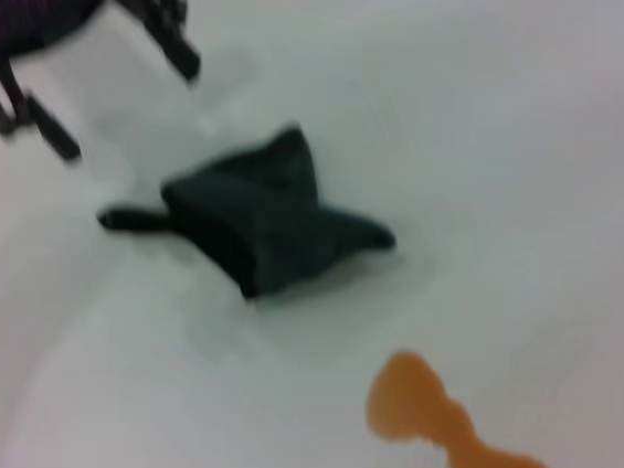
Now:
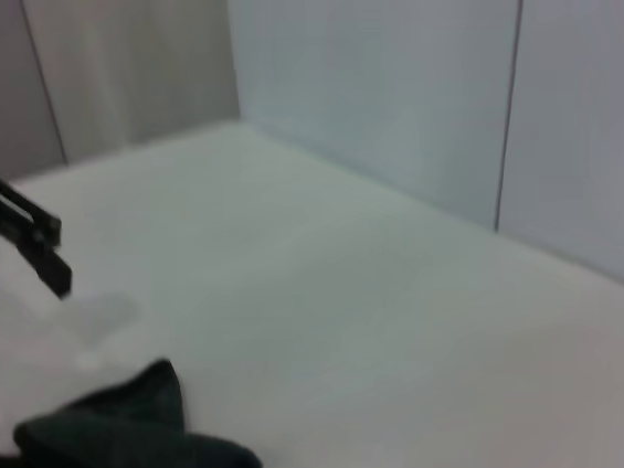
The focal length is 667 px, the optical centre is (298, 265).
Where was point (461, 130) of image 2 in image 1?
out of view
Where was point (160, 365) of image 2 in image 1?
[291, 135]
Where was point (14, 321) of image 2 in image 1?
[140, 75]
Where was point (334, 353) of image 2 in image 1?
[464, 124]
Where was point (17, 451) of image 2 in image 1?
[165, 209]
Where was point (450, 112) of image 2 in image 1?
out of view
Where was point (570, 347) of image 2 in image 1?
out of view
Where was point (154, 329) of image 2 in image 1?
[277, 90]
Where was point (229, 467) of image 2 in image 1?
[366, 239]
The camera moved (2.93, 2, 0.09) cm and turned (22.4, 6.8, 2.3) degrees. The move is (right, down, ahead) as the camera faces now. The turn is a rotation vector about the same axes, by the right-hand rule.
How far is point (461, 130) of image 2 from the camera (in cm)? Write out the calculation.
In image 1: out of view, so can't triangulate
Estimated depth ≈ 53.6 cm
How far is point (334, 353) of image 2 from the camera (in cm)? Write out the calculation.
In image 1: (464, 124)
Lens distortion: small
Corrected for the turn = (464, 124) rotated by (-22.4, -6.8, -2.3) degrees = (380, 384)
Parallax in x = 380 - 334 = 46 px
Pixels from centre = 380 - 298 = 82 px
Depth = (focal length * move right - pixels from centre * move ahead) / parallax = (667 * 2.93 - 82 * 0.09) / 46 = (1954.31 - 7.38) / 46 = 1946.93 / 46 = 42.3 cm
